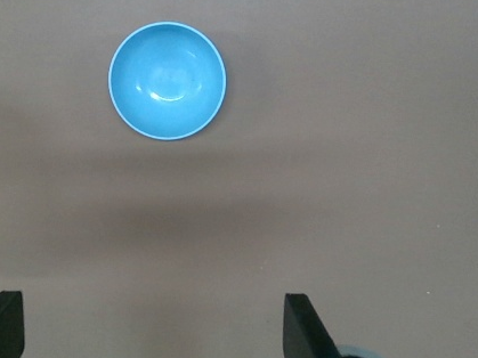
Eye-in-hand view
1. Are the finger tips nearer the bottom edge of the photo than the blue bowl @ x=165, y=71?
yes
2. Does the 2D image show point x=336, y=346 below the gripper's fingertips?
yes
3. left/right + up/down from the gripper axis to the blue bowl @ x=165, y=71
left: 1.2 cm; up: 10.8 cm
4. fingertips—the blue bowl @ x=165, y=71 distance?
40.4 cm
